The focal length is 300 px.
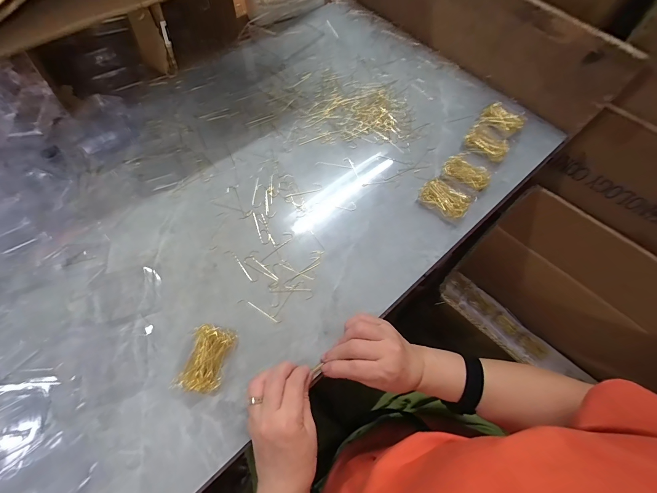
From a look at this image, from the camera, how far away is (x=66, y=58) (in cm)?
56.0

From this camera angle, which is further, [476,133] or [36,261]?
[476,133]

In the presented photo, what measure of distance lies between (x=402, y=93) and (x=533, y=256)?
19.38 inches

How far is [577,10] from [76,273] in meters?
0.906

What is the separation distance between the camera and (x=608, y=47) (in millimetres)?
472

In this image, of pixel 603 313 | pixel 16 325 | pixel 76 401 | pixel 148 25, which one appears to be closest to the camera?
pixel 76 401

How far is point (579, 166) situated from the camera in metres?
0.619

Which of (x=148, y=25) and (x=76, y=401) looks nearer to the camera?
(x=76, y=401)

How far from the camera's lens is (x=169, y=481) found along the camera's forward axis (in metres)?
0.310

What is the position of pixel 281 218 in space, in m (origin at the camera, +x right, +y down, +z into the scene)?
(-0.071, -0.042, 0.450)

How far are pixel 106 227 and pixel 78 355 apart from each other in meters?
0.176

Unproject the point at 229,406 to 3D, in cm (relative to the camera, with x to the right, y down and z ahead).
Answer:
(-11.4, 18.2, 34.1)

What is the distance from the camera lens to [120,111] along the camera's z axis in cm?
51.3

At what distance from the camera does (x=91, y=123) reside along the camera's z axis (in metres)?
0.498

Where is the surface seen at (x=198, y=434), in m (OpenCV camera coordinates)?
(-0.143, 0.206, 0.328)

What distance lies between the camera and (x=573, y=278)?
675 mm

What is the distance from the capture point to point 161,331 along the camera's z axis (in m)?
0.372

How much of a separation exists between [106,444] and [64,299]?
19.1cm

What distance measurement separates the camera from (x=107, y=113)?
0.508 m

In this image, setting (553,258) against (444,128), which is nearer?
(444,128)

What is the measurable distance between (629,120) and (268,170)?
61.8 centimetres

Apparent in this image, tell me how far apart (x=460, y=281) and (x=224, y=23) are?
0.908 m

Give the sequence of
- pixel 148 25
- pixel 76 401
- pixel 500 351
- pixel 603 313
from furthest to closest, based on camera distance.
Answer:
pixel 603 313, pixel 148 25, pixel 500 351, pixel 76 401
